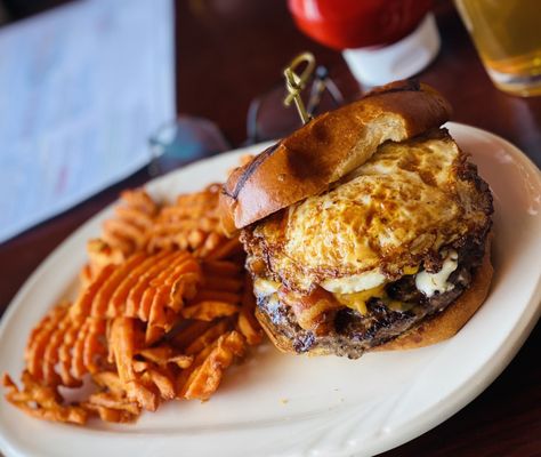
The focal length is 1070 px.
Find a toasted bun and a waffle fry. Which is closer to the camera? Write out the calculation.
Toasted bun: at (425, 326), depth ≈ 45.2 cm
Waffle fry: at (214, 367), depth ≈ 50.2 cm
Compare the depths: 45.2 < 50.2
Closer: toasted bun
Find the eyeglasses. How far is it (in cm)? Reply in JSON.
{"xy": [258, 125], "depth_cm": 70.8}
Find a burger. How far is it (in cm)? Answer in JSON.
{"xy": [364, 227], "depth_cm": 43.5}
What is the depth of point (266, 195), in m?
0.46
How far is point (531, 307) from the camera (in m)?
0.43
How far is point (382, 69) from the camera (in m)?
0.66
